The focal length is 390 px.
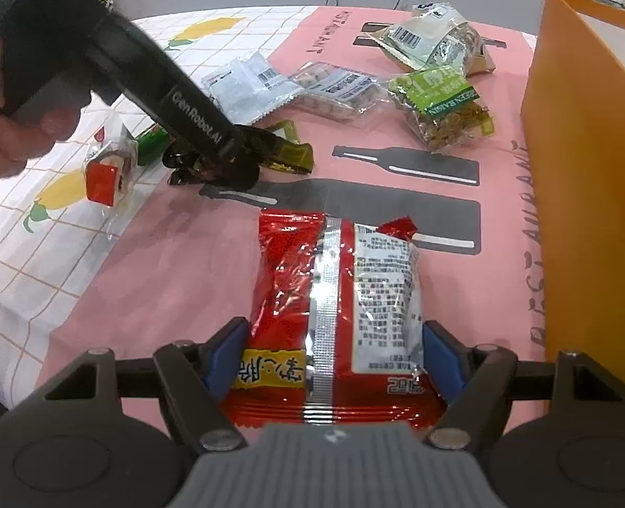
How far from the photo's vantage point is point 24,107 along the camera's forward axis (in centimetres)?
12.8

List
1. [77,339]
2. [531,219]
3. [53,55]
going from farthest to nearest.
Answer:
[531,219] → [77,339] → [53,55]

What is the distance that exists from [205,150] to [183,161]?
0.227 feet

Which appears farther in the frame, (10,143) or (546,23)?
(546,23)

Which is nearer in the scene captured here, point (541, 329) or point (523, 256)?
point (541, 329)

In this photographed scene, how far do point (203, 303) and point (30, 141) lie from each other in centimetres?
11.8

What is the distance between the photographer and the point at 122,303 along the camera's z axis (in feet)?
0.632

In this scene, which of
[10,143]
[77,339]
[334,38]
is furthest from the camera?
[334,38]

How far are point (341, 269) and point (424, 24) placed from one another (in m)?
0.254

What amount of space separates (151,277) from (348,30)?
34.8cm

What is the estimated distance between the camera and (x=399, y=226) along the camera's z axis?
157 mm

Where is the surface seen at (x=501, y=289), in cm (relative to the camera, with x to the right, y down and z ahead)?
(9.4, 1.8, 17.9)

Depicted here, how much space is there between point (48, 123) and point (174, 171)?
10.4 cm

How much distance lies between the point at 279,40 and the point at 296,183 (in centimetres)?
24.8

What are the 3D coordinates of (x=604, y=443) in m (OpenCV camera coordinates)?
(0.049, 0.034, 0.047)

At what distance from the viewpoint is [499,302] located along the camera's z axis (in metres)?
0.175

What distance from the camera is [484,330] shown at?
0.167 metres

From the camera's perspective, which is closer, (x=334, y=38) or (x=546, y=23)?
(x=546, y=23)

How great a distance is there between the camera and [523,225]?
0.202m

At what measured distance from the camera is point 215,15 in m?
0.479

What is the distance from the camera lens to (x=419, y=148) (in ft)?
0.800

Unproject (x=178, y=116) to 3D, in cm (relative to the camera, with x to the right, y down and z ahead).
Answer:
(-5.5, -5.5, 14.5)

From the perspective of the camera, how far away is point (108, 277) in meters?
0.204
